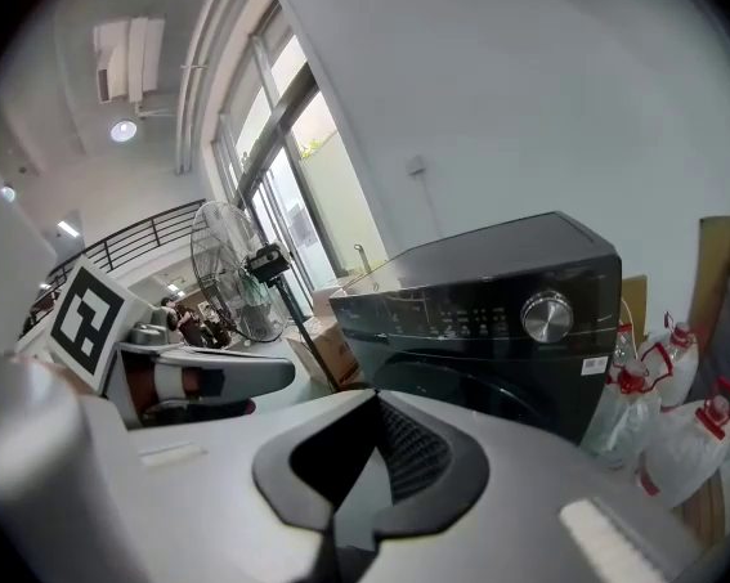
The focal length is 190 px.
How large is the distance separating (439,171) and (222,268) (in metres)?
4.291

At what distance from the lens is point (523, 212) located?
64.2cm

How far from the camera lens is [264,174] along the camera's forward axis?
2.263m

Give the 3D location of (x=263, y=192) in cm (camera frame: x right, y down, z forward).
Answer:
(-143.3, -138.6, 241.4)

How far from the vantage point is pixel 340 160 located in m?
1.406

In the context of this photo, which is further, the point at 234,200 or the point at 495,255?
the point at 234,200

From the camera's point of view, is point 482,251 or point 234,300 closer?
point 482,251

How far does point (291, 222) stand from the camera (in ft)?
7.502

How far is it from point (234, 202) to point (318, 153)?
8.472ft

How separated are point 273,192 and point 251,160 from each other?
0.538 meters

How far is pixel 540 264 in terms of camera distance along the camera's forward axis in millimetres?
178

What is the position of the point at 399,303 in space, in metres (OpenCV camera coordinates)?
(0.060, 0.020, 0.329)

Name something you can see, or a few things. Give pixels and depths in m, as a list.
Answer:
- control knob [547, 315]: 0.170 m

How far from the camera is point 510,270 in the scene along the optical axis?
201 millimetres

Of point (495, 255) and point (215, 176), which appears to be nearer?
point (495, 255)

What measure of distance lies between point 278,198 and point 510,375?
2775mm

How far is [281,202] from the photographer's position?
227.6cm

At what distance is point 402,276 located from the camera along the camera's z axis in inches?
16.05
